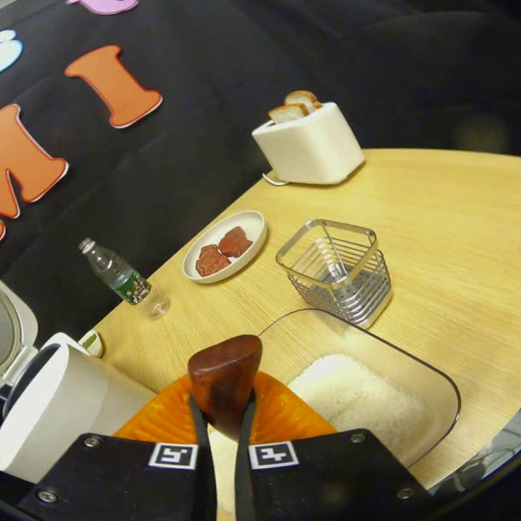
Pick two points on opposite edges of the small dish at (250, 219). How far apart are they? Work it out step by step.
Real size ≈ 20.3 cm
Opposite edges: (184, 274), (265, 222)
Size in pixels = √((265 − 184)² + (274 − 222)²) = 96 px
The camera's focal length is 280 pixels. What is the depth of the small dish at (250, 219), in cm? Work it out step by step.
Distance from the camera = focal length × real size ÷ size in pixels = 280 × 20.3 ÷ 96 = 59.2 cm
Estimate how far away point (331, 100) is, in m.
0.720
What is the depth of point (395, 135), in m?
0.656
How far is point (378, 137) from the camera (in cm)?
70.6
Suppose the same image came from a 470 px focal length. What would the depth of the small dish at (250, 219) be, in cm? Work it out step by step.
Distance from the camera = focal length × real size ÷ size in pixels = 470 × 20.3 ÷ 96 = 99.4 cm
